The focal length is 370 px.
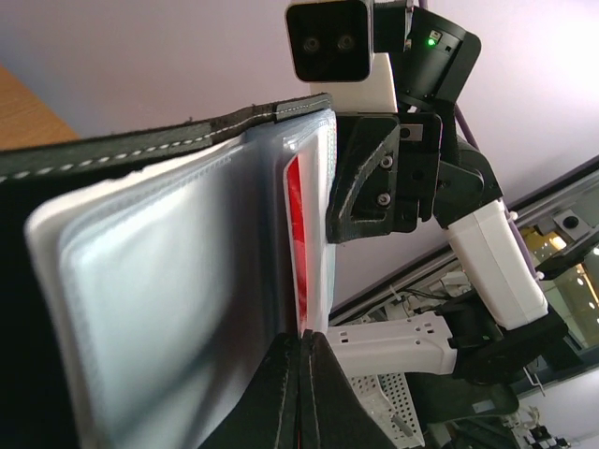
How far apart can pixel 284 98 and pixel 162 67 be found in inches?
7.77

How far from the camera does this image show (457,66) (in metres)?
0.259

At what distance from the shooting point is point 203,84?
0.585 m

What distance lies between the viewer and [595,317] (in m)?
2.922

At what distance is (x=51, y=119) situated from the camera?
557 mm

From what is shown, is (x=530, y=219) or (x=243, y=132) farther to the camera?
(x=530, y=219)

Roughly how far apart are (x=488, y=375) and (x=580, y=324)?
336.1cm

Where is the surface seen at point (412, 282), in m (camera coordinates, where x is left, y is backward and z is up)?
(-0.244, -0.771, -0.127)

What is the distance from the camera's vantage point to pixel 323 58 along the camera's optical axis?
188mm

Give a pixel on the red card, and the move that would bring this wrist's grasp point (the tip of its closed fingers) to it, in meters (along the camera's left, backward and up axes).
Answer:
[294, 234], offset (0.001, -0.007, 0.030)

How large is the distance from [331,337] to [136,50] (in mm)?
508

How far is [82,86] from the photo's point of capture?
0.578 metres

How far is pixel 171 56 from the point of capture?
563mm

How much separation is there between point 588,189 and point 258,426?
2.676 ft

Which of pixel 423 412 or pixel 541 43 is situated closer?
pixel 541 43

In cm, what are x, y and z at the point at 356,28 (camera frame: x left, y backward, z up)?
(-2.9, -17.6, 9.3)

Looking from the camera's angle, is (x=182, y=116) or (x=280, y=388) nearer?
(x=280, y=388)

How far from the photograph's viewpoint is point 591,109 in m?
0.616
